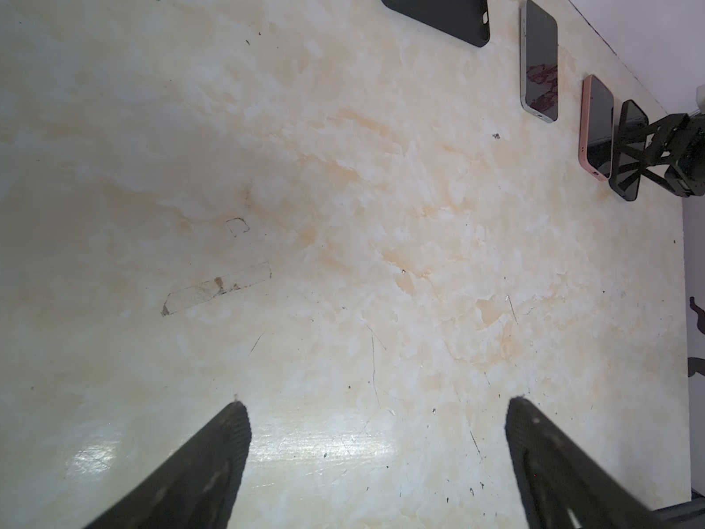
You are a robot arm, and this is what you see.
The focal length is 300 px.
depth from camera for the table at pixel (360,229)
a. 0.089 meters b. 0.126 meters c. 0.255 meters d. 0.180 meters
c.
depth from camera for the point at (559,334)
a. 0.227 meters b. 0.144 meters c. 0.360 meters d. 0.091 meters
c.
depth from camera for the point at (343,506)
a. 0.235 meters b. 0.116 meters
a.
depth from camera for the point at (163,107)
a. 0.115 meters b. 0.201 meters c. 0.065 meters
b.
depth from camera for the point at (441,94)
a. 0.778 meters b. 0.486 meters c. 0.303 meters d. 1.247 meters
c.
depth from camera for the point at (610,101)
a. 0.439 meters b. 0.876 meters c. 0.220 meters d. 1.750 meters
a.
